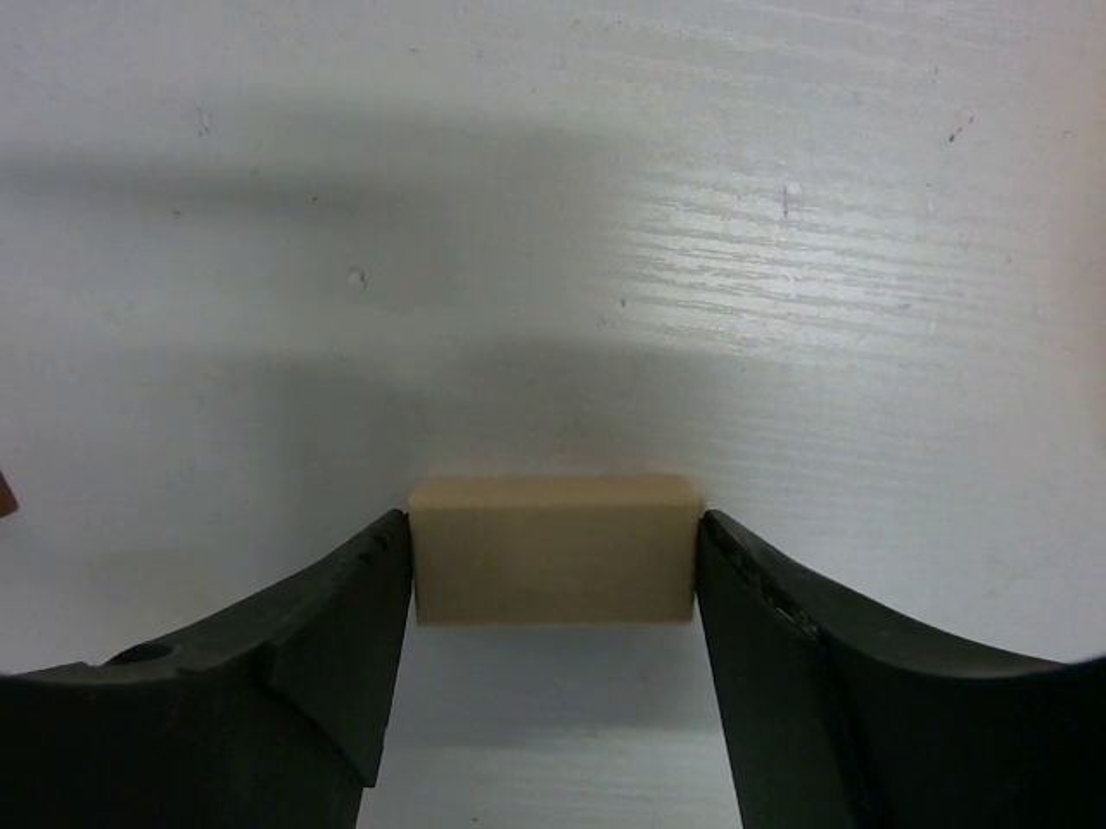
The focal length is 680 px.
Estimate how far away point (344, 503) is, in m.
0.152
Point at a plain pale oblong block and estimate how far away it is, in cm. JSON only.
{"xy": [512, 551], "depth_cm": 13.6}
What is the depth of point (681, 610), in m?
0.140
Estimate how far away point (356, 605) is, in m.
0.106
